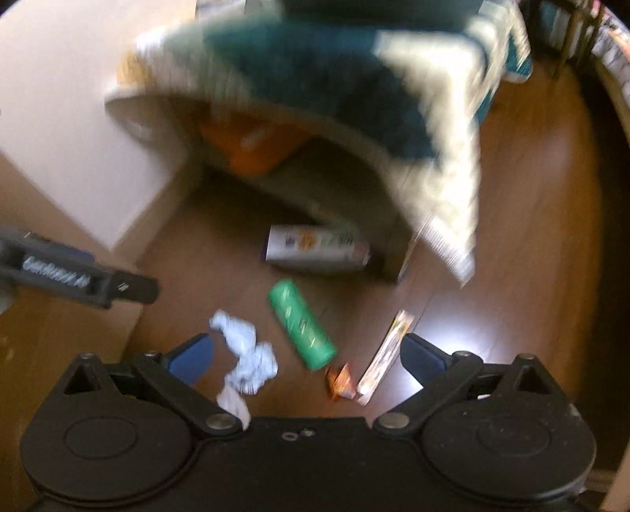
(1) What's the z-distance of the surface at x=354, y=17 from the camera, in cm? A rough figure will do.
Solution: 17
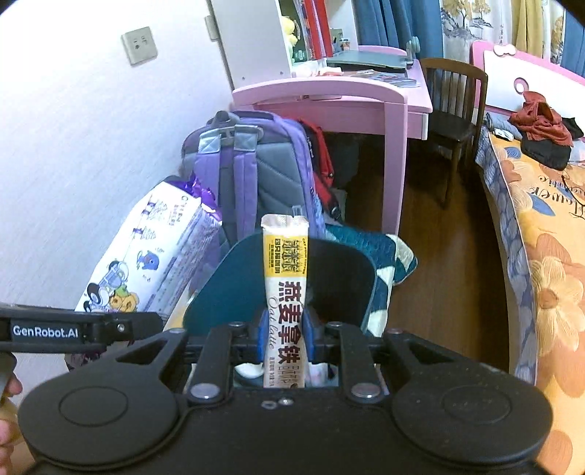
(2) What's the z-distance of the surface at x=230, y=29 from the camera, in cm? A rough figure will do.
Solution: 56
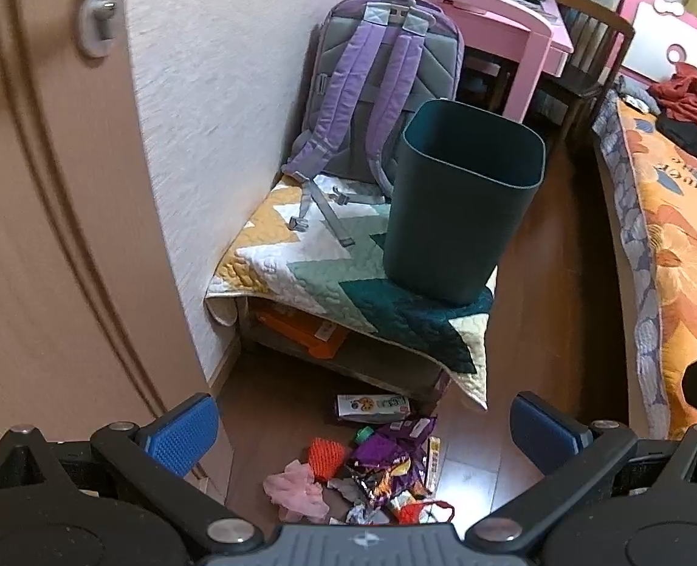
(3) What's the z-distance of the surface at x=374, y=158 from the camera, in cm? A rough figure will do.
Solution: 94
